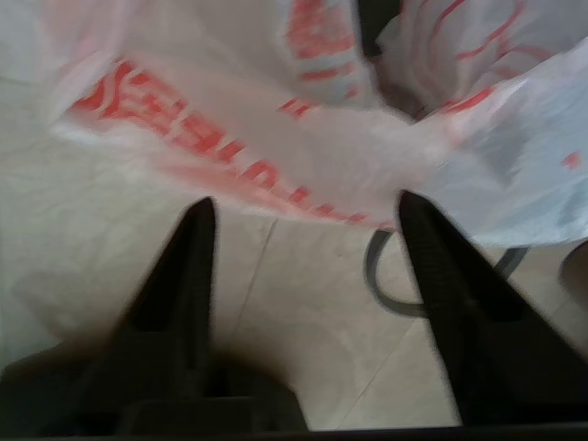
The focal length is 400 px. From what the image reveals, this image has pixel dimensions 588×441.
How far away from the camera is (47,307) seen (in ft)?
1.639

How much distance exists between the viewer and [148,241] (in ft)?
1.554

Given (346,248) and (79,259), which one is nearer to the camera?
(79,259)

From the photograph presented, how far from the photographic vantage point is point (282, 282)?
0.580 meters

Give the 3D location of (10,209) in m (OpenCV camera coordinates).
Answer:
(-0.301, -0.012, 0.410)

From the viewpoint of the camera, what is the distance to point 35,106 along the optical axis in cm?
35.9

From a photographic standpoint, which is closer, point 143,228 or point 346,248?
point 143,228

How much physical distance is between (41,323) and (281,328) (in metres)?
0.343

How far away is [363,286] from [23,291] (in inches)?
18.44

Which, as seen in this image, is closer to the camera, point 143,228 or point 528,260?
point 143,228

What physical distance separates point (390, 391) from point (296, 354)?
0.268 metres

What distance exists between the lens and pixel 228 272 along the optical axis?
536 mm

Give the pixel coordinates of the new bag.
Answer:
(312, 141)

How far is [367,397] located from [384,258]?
0.370 metres

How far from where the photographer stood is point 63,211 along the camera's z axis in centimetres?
42.5

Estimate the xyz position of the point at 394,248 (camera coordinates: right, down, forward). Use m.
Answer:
(0.149, 0.043, 0.608)

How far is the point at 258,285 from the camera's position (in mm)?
570

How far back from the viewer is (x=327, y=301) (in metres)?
0.632
